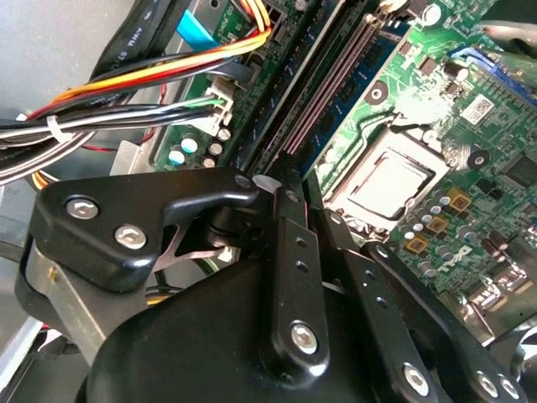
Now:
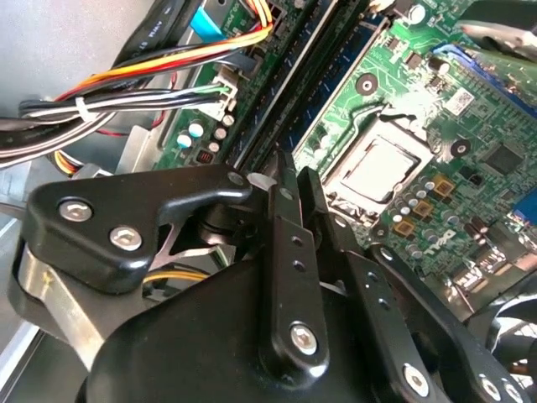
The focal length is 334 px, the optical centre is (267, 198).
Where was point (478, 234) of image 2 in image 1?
[497, 251]
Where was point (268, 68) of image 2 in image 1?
[266, 77]
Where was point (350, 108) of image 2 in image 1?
[357, 119]
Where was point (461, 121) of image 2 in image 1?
[479, 130]
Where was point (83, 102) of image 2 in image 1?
[56, 122]
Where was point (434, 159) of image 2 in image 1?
[449, 172]
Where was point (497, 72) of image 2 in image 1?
[525, 78]
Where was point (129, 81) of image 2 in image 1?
[109, 97]
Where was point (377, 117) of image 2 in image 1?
[388, 128]
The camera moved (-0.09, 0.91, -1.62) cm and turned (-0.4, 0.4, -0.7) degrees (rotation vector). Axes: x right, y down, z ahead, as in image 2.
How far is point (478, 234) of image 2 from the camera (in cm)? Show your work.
Match in image 1: (497, 251)
Lens distortion: small
Without the rotation = (497, 251) rotated by (0.4, -0.4, 0.7) degrees = (493, 251)
Shift in y = 251 − 234 = 17 px
Pixels from centre = 251 − 198 = 53 px
Depth = (focal length × move down − pixels from centre × move ahead) / shift = (334 × 0.91 − 53 × (-1.62)) / 17 = (303.94 − (-85.86)) / 17 = 389.8 / 17 = 22.9 cm
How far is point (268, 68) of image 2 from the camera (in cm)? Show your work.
Match in image 1: (266, 77)
Lens distortion: small
Without the rotation = (266, 77) rotated by (0.4, -0.4, 0.7) degrees = (265, 74)
Shift in y = 74 − 68 = 6 px, too small to triangulate
Depth by eye ≈ 17.1 cm
